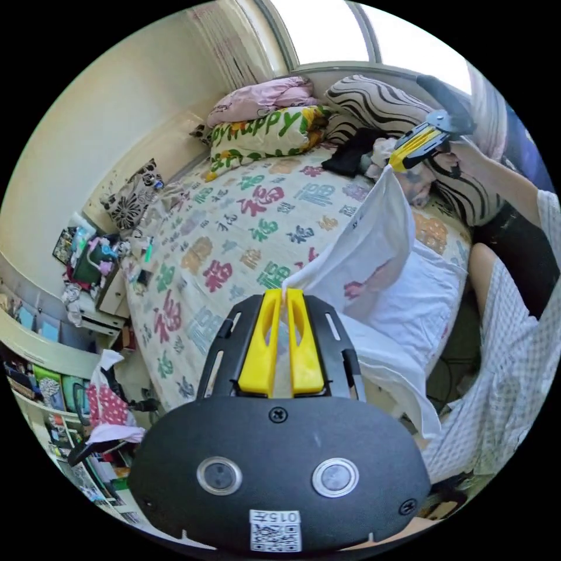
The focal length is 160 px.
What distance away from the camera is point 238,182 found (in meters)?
1.061

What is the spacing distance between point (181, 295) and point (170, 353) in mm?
311

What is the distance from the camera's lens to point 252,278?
0.700m

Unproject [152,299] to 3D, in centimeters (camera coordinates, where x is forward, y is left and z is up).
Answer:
(87.9, 86.5, -8.8)

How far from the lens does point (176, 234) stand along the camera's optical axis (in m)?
1.052

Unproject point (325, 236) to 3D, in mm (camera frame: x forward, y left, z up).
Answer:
(675, -179, 213)

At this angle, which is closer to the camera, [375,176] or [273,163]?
[375,176]

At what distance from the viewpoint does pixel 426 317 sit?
44.6cm

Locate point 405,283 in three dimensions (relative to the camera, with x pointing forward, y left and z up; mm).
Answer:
(508, -448, 9)

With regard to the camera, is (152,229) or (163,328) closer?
(163,328)

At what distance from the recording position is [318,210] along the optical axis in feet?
2.449

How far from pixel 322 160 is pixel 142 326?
1.676 metres

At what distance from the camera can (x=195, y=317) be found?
70.8cm

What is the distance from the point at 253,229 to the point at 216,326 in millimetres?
499

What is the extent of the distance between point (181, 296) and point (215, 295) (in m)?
0.246

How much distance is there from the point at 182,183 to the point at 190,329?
1684mm

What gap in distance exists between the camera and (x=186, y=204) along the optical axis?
118.0 cm

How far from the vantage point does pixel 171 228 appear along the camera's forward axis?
3.664ft

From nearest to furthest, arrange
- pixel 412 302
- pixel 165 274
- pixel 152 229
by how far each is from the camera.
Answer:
1. pixel 412 302
2. pixel 165 274
3. pixel 152 229

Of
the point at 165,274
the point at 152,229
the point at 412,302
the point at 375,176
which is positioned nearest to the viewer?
the point at 412,302

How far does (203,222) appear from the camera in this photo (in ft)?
3.232

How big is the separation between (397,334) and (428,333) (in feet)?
0.437

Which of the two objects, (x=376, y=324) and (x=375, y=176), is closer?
(x=376, y=324)
